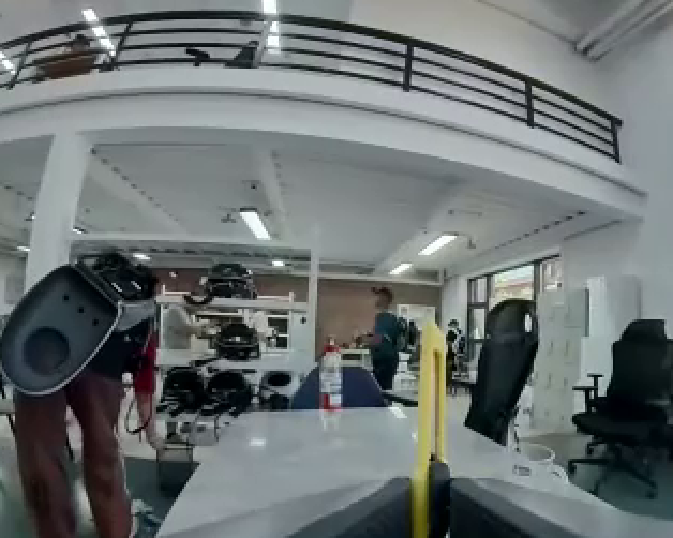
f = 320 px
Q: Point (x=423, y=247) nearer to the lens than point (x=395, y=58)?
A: No
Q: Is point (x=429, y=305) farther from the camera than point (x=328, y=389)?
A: Yes
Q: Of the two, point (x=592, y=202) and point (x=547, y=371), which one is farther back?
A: Point (x=547, y=371)
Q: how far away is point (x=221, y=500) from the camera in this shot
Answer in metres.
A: Around 0.45 meters
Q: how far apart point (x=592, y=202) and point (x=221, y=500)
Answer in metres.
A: Around 3.49 meters
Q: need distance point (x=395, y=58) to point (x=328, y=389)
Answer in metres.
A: Around 2.96 meters
